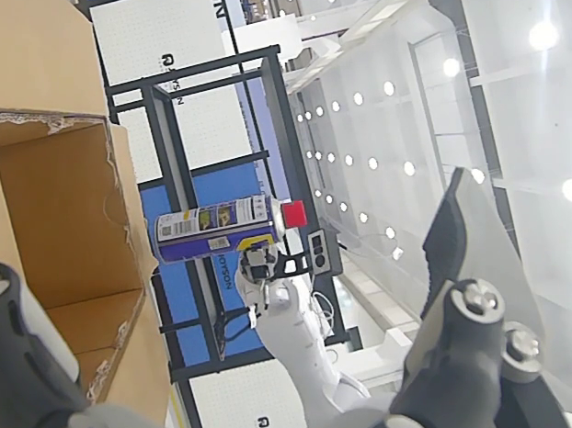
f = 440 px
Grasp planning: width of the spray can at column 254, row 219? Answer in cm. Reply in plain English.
The breadth of the spray can at column 254, row 219 is about 6.6 centimeters.

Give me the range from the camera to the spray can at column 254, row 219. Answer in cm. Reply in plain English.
The spray can at column 254, row 219 sits 56.0 centimeters from the camera.

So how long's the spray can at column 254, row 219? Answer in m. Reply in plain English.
Measured end to end, the spray can at column 254, row 219 is approximately 0.202 meters.

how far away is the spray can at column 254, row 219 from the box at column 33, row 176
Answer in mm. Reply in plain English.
Measured in 3D, the distance from the box at column 33, row 176 to the spray can at column 254, row 219 is 284 millimeters.

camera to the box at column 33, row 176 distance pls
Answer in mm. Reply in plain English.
Looking through the camera, the box at column 33, row 176 is about 552 millimeters away.

